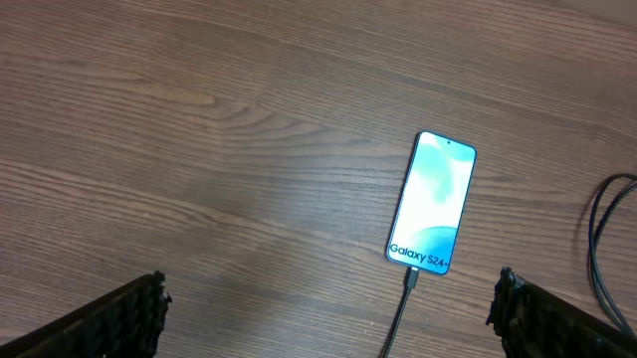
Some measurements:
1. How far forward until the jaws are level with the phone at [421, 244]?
0.23 m
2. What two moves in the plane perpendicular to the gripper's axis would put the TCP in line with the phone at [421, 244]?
right 0.12 m / down 0.16 m
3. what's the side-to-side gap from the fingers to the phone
right 0.12 m
